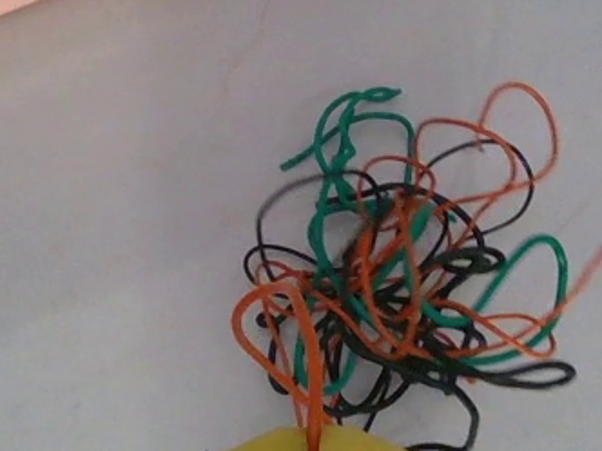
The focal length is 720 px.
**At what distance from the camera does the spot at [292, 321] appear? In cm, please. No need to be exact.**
27

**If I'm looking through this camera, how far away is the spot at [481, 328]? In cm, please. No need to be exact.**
27

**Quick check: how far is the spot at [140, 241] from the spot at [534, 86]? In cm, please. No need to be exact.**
18

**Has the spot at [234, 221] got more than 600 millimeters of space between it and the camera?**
No

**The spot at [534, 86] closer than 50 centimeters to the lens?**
Yes

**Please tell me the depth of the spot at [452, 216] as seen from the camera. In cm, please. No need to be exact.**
29

